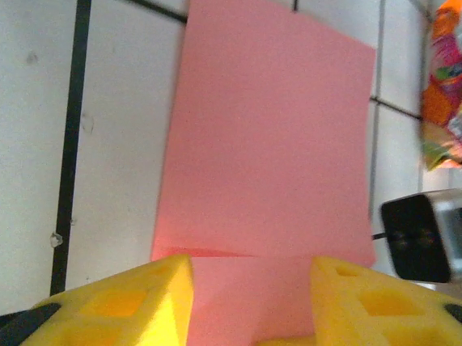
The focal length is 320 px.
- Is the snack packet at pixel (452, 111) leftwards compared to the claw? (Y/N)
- N
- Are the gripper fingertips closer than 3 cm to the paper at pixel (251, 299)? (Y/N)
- N
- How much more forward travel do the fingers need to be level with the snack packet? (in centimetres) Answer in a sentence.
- Ignoring sideways offset, the snack packet is ahead of the fingertips along the approach axis by 19.9 cm.
